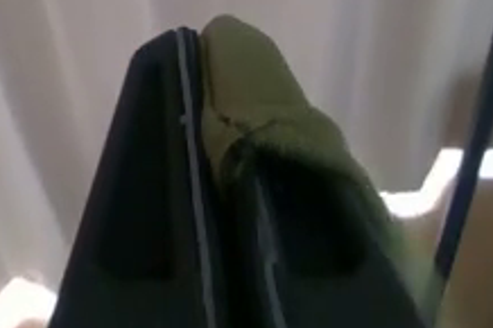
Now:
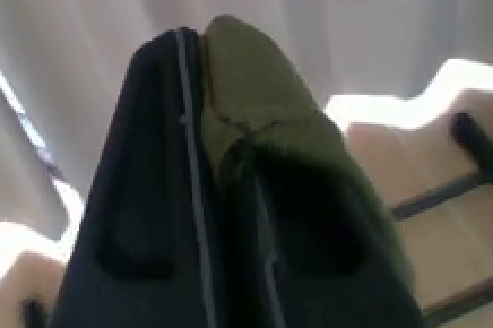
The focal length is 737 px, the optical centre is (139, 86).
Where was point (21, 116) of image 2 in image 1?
out of view
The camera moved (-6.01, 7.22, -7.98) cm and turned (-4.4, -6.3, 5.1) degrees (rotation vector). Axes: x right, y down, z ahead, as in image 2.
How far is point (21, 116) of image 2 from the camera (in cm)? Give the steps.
Same point in image 1: out of view, so can't triangulate
Depth ≈ 103.4 cm
